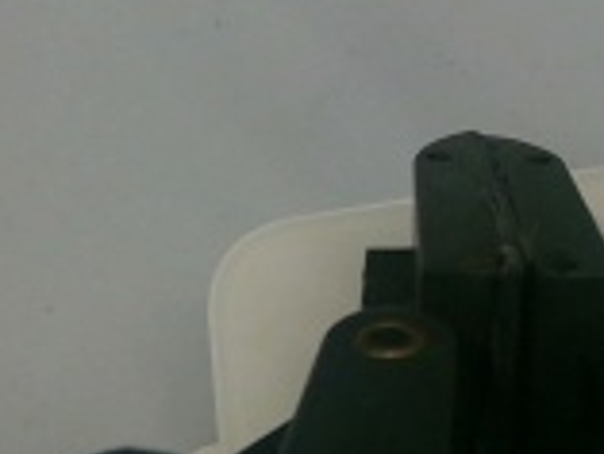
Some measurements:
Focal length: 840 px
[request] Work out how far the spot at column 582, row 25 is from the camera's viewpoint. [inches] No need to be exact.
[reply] 6 inches
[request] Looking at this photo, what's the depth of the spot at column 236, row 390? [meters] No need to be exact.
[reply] 0.11 meters
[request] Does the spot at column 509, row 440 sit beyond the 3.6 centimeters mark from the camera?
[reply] yes
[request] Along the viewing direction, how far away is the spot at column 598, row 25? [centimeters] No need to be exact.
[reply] 16 centimeters
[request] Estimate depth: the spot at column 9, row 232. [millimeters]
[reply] 153 millimeters
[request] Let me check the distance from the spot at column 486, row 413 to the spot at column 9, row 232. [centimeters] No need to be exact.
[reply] 10 centimeters
